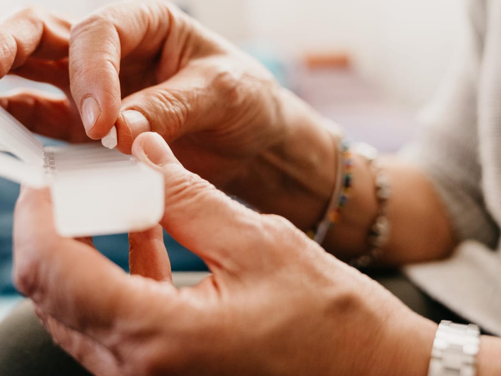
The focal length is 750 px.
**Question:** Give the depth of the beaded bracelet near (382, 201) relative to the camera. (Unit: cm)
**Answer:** Approx. 28.7 centimetres

